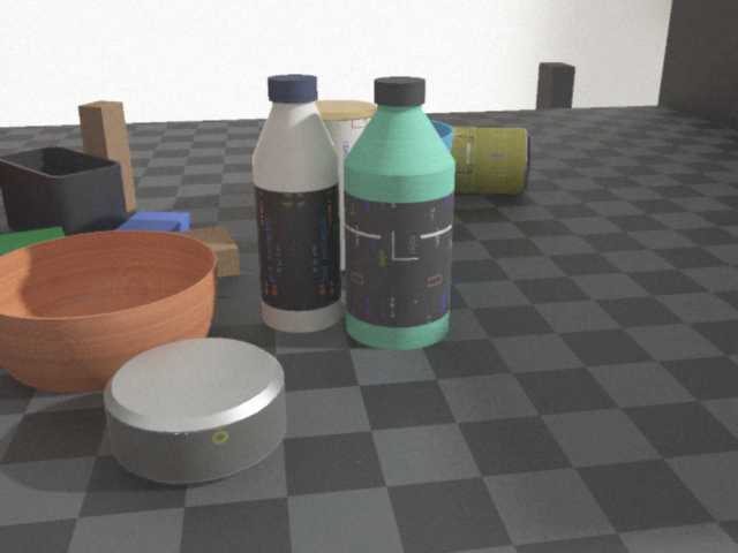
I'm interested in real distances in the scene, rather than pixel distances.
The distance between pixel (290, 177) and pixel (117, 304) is 163mm.
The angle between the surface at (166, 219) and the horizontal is 0 deg.
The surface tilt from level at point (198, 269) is 82 deg.
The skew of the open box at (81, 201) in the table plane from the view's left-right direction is 41 deg.
